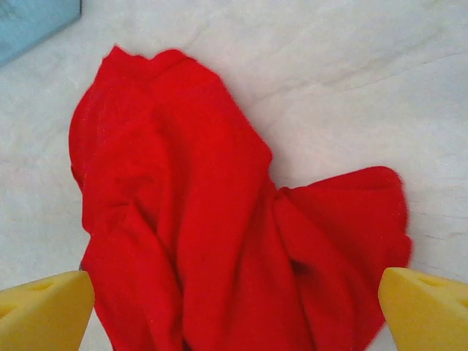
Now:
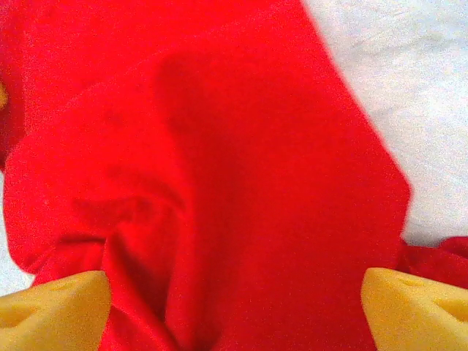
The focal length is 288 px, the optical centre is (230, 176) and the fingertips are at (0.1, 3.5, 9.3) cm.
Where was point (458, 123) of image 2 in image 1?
[303, 122]
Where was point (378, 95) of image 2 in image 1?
[266, 116]
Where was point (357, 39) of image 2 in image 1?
[253, 93]
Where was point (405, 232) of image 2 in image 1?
[288, 184]
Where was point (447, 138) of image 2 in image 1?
[300, 131]
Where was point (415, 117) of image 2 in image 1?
[284, 123]
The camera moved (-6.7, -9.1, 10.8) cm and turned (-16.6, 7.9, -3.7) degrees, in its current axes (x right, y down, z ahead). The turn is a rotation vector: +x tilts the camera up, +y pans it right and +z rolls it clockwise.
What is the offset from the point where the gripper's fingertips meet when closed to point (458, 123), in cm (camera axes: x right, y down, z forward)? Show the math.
Match in image 1: (303, 122)
Lens distortion: small
Without the rotation = (303, 122) rotated by (16.6, -7.9, 3.7) degrees = (273, 35)
Shift in x = 273 − 458 = -185 px
Pixels from centre = 273 − 230 = 43 px
Depth = (focal length × move right − pixels from centre × move ahead) / shift = (288 × (-6.7) − 43 × 10.8) / (-185) = (-1929.6 − 464.4) / (-185) = -2394 / (-185) = 12.9 cm
Right of the camera = (x − centre x) × depth / focal length = (458 − 230) × 12.9 / 288 = 10.2 cm
Down from the camera = (y − centre y) × depth / focal length = (123 − 176) × 12.9 / 288 = -2.4 cm
From the fingertips = (right, down, depth) − fingertips = (10.2, -2.4, 12.9) − (0.1, 3.5, 9.3) = (10.1, -5.9, 3.6) cm
Would closing now pinch that exact spot? no
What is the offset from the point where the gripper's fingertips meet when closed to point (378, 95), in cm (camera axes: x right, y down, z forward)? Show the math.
Match in image 1: (266, 116)
Lens distortion: small
Without the rotation = (266, 116) rotated by (16.6, -7.9, 3.7) degrees = (235, 23)
Shift in x = 235 − 378 = -143 px
Pixels from centre = 235 − 230 = 5 px
Depth = (focal length × move right − pixels from centre × move ahead) / shift = (288 × (-6.7) − 5 × 10.8) / (-143) = (-1929.6 − 54) / (-143) = -1983.6 / (-143) = 13.9 cm
Right of the camera = (x − centre x) × depth / focal length = (378 − 230) × 13.9 / 288 = 7.1 cm
Down from the camera = (y − centre y) × depth / focal length = (95 − 176) × 13.9 / 288 = -3.9 cm
From the fingertips = (right, down, depth) − fingertips = (7.1, -3.9, 13.9) − (0.1, 3.5, 9.3) = (7.0, -7.4, 4.6) cm
Would closing now pinch that exact spot? no
